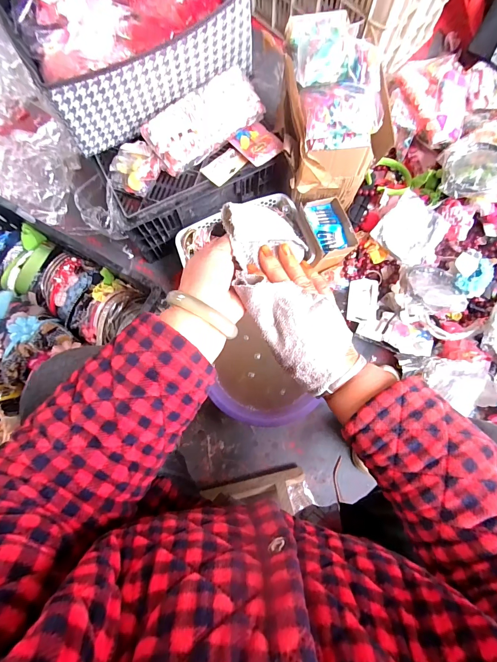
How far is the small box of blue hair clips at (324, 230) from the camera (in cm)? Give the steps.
Endpoints: (321, 199), (336, 266)
True size ≈ 16.2 cm
Size in the image = √((336 - 321)² + (266 - 199)²) = 69 px
Focal length ≈ 320 px
Distance = focal length · true size / size in the image = 320 · 16.2 / 69 = 75.1 cm
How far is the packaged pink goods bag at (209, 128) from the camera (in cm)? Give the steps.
Endpoints: (155, 153), (252, 86)
True size ≈ 23.5 cm
Size in the image = √((252 - 155)² + (153 - 86)²) = 118 px
Distance = focal length · true size / size in the image = 320 · 23.5 / 118 = 63.7 cm
